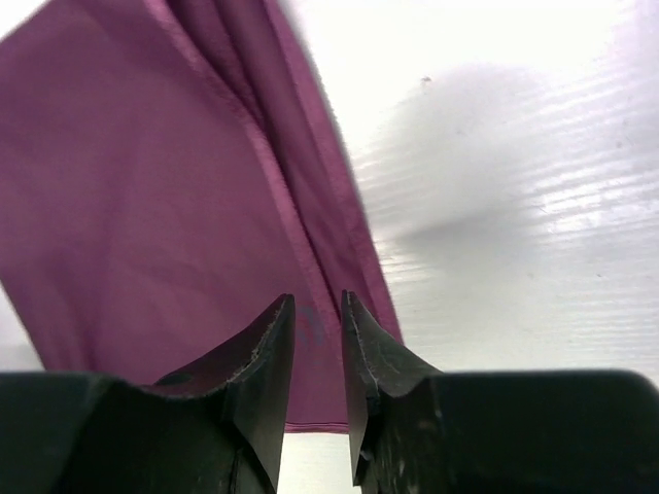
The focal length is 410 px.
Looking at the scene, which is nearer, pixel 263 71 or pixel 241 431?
pixel 241 431

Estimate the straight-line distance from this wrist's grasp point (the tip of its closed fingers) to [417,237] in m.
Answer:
0.06

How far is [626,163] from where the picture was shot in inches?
5.61

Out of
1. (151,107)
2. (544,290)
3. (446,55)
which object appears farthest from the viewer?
(151,107)

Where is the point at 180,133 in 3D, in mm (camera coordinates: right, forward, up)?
(-71, 192, 55)

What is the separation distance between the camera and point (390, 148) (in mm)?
167

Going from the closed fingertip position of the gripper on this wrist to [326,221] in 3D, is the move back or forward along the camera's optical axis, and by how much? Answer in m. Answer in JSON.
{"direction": "forward", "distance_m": 0.036}

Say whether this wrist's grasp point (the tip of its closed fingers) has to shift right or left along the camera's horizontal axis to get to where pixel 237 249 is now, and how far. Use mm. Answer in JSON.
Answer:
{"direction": "left", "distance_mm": 43}

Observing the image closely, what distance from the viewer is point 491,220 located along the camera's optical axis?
16.5 centimetres

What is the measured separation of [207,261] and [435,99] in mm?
137

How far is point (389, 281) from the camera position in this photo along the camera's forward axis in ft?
0.62

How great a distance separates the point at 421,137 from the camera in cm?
16.1

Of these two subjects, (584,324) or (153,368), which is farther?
(153,368)

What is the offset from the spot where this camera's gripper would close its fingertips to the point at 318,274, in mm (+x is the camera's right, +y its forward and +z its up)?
(-1, 47, 8)

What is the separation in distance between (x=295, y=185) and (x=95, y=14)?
0.396ft

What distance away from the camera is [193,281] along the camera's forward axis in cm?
22.4

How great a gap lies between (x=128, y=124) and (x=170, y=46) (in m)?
0.05

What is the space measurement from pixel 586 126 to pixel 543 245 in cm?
4.7

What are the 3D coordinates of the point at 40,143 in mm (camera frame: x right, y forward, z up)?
(-161, 223, 59)

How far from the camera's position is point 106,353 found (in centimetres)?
27.3

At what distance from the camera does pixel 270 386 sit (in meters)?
0.10

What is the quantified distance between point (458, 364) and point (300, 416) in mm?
98

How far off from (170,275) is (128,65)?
108 mm

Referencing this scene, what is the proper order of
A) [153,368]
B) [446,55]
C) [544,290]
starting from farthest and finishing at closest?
[153,368] > [544,290] > [446,55]

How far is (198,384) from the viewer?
0.233ft

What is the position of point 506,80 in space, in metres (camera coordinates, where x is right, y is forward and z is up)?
(0.063, 0.145, 0.061)

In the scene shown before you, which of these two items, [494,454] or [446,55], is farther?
[446,55]
